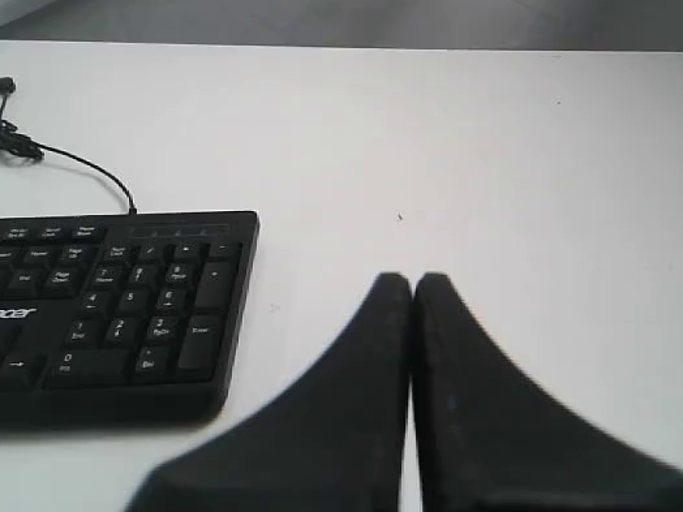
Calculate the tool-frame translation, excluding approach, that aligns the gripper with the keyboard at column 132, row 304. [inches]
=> left by 5.4 inches and down by 4.0 inches
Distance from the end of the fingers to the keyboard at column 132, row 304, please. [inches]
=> about 9.9 inches
